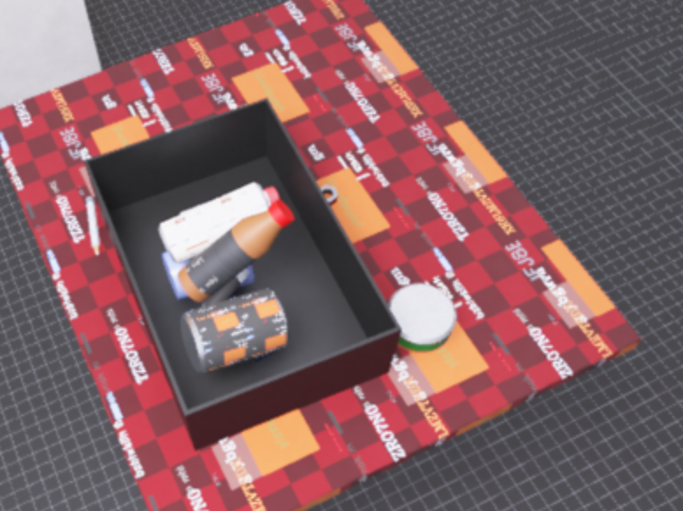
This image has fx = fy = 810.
**Is the can at (424,316) less than 300cm away from where the picture was taken?**
yes

**Checking: how far is the bottle at (232,251) from my camera right now? No need to be exact.**
92cm

**Is the separation between point (294,306) and the camera under 230cm?**
yes

**What depth would a depth sensor at the camera report for point (429,143)? No need to be exact.**
122cm

**I'm trying to figure out if point (213,385) or point (408,130) is closer to the camera. Which?**
point (213,385)

**Distance between the bottle at (232,251) and the can at (424,316) please
No need to be exact.**
26cm

**How far into the scene is point (299,60), counting from the camera? No need to be exact.**
129cm

**hey which is further back, point (308,309) or point (192,327)**
point (308,309)

